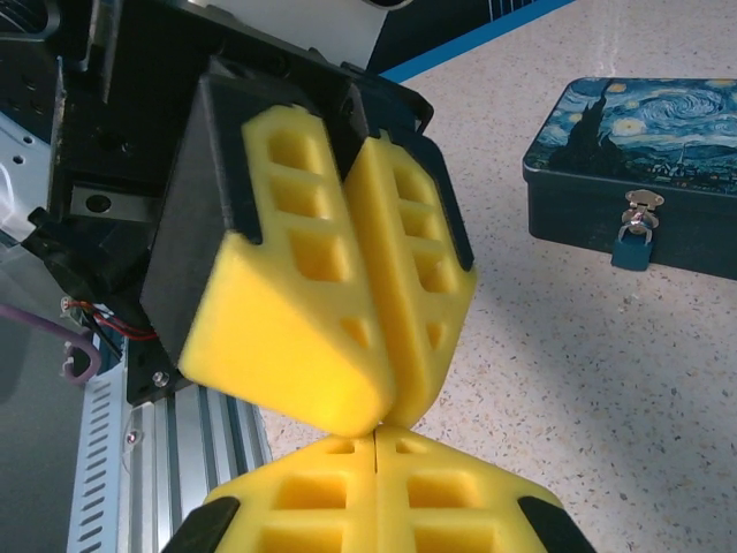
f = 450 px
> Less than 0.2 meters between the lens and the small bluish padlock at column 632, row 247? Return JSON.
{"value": false}
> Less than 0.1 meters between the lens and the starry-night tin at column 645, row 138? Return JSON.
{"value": false}
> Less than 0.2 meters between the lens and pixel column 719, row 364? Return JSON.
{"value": false}
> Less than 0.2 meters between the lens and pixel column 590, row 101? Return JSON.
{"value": false}
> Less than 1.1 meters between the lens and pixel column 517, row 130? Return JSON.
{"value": true}
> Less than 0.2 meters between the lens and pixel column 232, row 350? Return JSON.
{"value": true}
